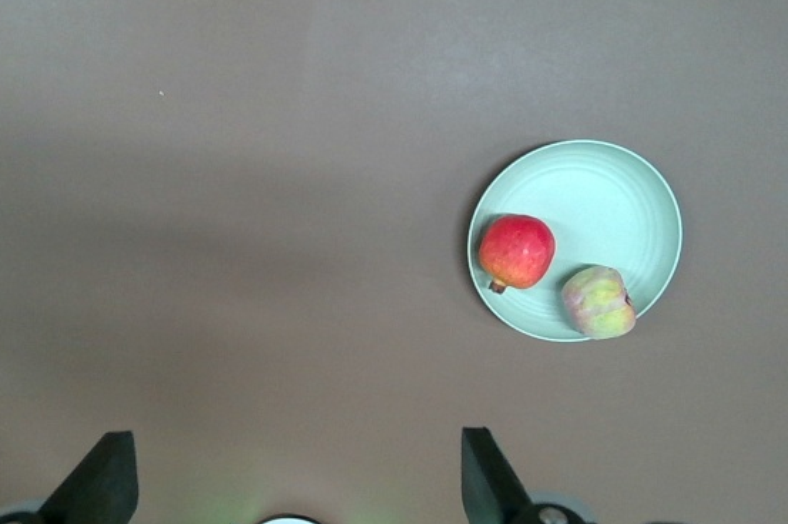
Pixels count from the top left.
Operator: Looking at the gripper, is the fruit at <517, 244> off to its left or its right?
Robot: Right!
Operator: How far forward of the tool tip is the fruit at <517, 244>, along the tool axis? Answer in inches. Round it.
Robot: Close to 15 inches.
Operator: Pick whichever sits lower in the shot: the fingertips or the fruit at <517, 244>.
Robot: The fingertips are lower in the shot.
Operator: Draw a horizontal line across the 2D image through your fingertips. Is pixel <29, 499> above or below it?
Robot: In the 2D image, pixel <29, 499> is below the fingertips.
